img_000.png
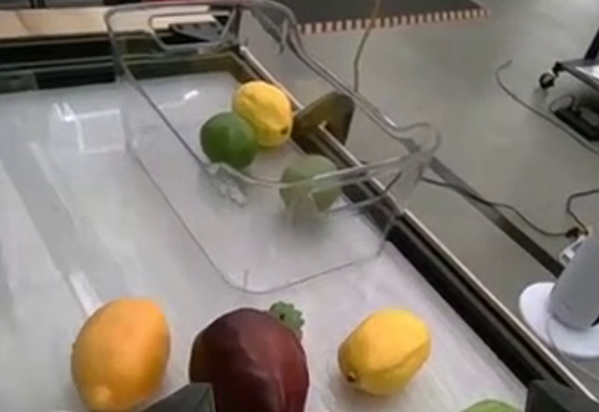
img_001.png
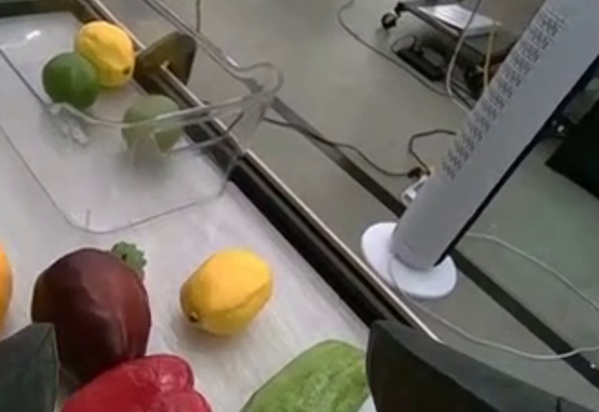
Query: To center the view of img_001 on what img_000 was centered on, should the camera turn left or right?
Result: left
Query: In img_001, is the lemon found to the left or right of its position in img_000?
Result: left
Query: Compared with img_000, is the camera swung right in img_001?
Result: yes
